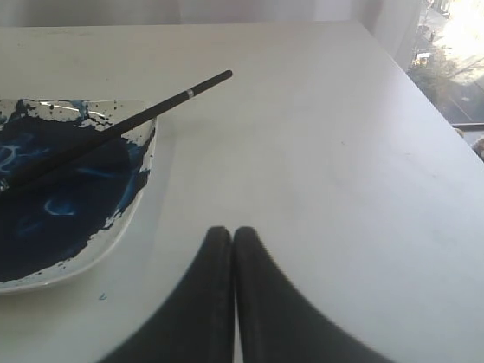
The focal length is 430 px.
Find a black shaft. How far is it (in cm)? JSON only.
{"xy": [31, 172], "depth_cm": 36.9}
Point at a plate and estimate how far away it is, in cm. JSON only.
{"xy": [41, 236], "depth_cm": 32.6}
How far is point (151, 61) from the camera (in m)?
0.59
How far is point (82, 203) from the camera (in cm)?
35.5
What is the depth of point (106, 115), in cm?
45.3
